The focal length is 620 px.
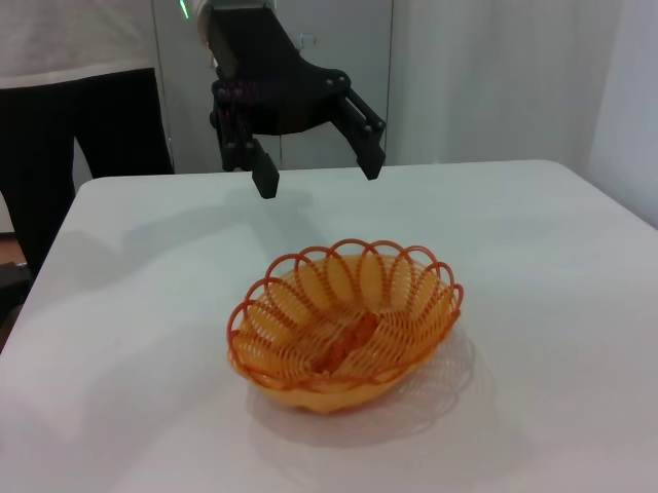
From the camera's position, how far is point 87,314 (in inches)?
19.88

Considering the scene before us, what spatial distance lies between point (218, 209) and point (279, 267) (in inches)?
5.81

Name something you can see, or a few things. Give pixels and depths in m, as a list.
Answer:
- basket [343,324]: 0.494 m

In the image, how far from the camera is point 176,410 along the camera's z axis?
0.413 meters

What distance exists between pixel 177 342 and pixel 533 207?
453 mm

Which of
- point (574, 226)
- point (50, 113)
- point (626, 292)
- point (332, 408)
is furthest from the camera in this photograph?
point (50, 113)

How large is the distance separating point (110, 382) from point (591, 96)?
69.4 centimetres

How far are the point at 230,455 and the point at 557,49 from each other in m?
0.741

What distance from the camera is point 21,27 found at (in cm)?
94.9

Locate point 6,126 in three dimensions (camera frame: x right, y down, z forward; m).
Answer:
(-0.529, -0.195, 1.009)

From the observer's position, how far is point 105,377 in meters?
0.439

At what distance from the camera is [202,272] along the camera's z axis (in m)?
0.570

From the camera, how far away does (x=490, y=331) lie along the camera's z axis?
512 mm

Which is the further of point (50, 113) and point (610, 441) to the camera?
point (50, 113)

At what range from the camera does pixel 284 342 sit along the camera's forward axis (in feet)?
1.539

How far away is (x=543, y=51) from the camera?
90.9 centimetres

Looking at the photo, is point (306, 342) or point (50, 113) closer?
point (306, 342)

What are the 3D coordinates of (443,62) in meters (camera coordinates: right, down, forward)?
(0.212, -0.367, 1.233)
